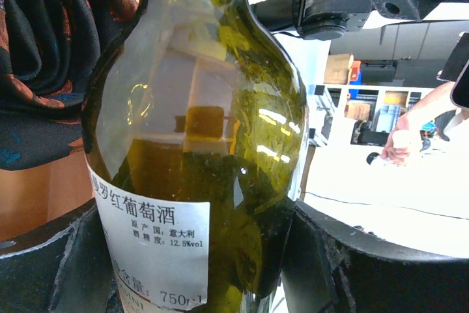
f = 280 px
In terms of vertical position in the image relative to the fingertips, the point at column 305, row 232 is further down.
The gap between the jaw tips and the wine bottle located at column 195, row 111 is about 0.085 metres.
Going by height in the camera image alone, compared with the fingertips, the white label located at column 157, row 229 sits lower.
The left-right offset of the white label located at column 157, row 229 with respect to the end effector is 0.011 metres to the left.
